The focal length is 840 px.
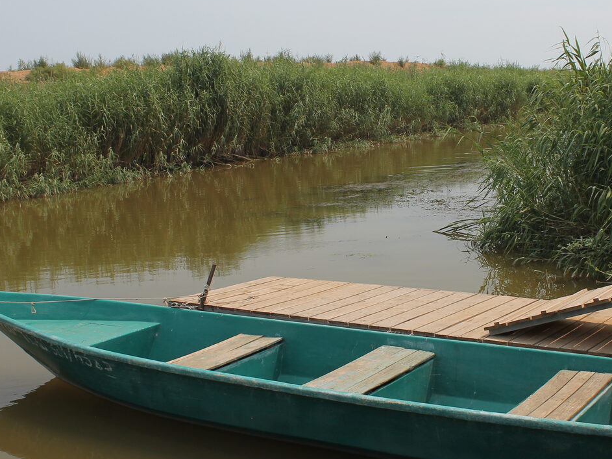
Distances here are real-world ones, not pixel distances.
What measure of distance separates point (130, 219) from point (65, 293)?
4467 mm

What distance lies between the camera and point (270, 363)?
5.27 metres

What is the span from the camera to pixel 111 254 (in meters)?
10.2

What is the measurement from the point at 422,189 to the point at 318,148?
24.5 ft

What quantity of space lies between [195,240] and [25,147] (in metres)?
5.94

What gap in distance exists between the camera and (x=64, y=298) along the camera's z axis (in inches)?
240

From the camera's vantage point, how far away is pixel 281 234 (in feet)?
36.6

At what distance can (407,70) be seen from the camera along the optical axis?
111 ft

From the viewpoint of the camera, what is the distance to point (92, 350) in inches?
191

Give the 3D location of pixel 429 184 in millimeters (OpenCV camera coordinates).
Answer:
(2294, -832, 15465)

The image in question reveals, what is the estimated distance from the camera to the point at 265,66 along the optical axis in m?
22.1

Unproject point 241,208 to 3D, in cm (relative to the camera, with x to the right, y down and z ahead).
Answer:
(-102, -34, 1353)

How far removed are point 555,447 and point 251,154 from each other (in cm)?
1741

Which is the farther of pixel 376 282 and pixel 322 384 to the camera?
pixel 376 282

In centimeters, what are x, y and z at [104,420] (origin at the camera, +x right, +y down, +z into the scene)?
(-124, 118, 523)

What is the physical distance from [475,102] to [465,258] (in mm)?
20977

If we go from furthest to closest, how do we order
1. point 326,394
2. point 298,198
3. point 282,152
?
point 282,152 > point 298,198 > point 326,394

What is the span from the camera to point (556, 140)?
891 cm

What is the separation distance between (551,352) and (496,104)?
2678 cm

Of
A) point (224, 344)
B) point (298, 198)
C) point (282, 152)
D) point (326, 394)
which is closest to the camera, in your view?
point (326, 394)

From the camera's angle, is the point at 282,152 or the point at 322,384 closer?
the point at 322,384

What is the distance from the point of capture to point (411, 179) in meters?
16.3

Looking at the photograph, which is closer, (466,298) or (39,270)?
(466,298)
